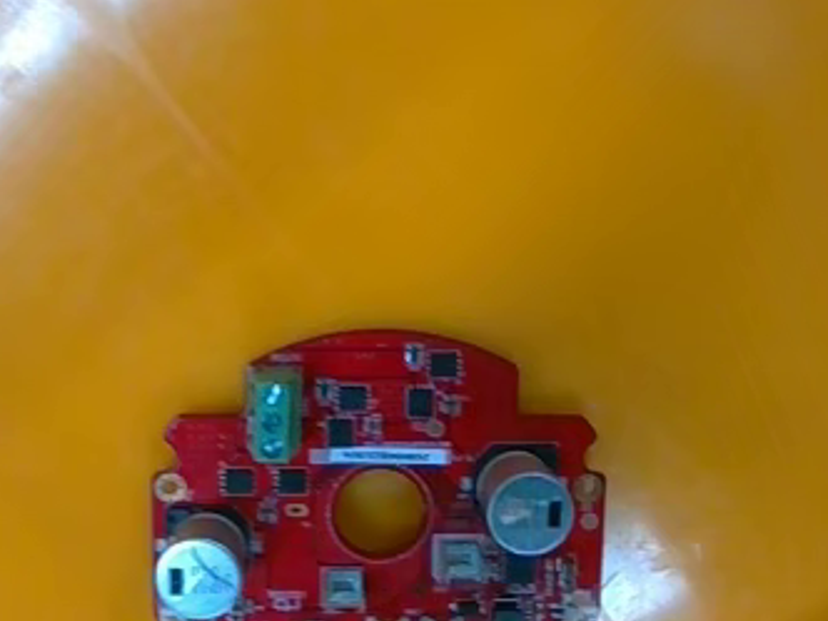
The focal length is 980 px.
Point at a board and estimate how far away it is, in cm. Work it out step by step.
Pixel: (380, 542)
Endpoints: (153, 543), (599, 543)
Apparent span = 599 - 153 = 446 px
True span: about 9.1 cm
Depth = focal length * true span / apparent span = 980 * 9.1 / 446 = 20.0 cm
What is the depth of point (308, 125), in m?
0.182
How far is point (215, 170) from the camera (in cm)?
18.4
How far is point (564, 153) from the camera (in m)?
0.184
